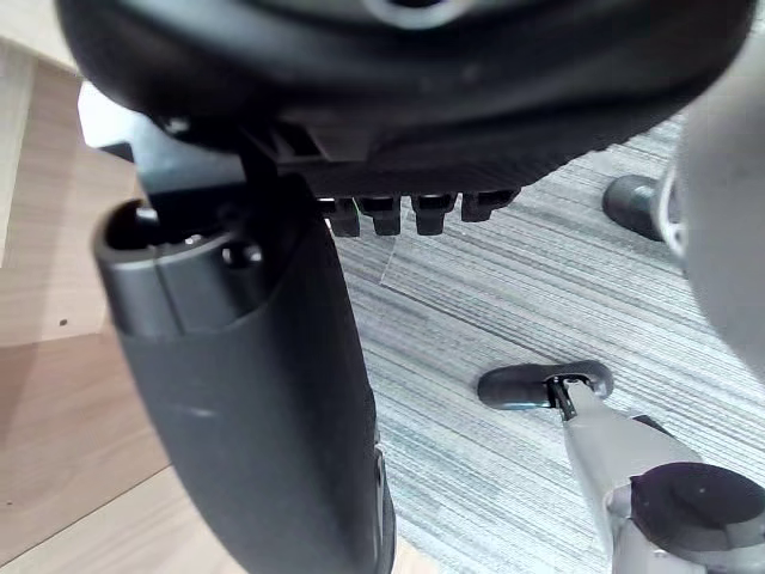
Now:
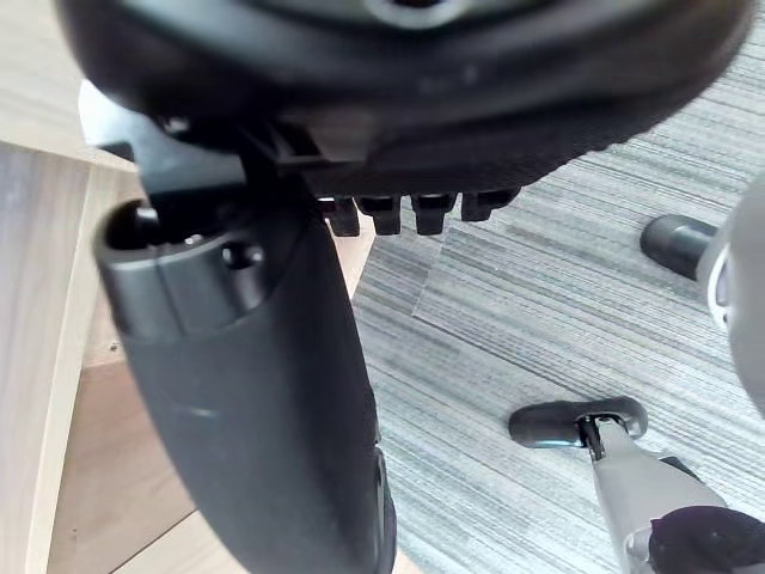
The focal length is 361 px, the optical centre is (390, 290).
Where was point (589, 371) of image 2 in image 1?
[555, 332]
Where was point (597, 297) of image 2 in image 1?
[560, 258]
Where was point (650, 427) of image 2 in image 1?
[616, 386]
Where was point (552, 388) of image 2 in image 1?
[519, 351]
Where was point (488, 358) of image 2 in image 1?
[456, 324]
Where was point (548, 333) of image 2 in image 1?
[514, 296]
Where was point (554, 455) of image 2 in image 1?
[522, 417]
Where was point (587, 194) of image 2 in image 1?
hidden
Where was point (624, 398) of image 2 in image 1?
[590, 360]
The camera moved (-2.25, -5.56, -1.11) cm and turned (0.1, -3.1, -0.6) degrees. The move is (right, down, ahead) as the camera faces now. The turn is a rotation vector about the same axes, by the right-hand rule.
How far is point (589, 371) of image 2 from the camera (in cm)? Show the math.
Match in image 1: (555, 332)
Lens distortion: small
Without the rotation = (555, 332) rotated by (-0.1, 3.1, 0.6) degrees = (579, 336)
Disparity in y = 336 - 371 = -35 px
Pixels from centre = 336 - 290 = 46 px
Depth = (focal length * move down - pixels from centre * move ahead) / disparity = (361 * (-5.56) - 46 * (-1.11)) / (-35) = (-2007.16 - (-51.06)) / (-35) = -1956.1 / (-35) = 55.9 cm
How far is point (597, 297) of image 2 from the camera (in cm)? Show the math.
Match in image 1: (560, 258)
Lens distortion: small
Without the rotation = (560, 258) rotated by (-0.1, 3.1, 0.6) degrees = (585, 260)
Disparity in y = 260 - 297 = -37 px
Pixels from centre = 260 - 290 = -30 px
Depth = (focal length * move down - pixels from centre * move ahead) / disparity = (361 * (-5.56) - (-30) * (-1.11)) / (-37) = (-2007.16 - 33.3) / (-37) = -2040.46 / (-37) = 55.1 cm
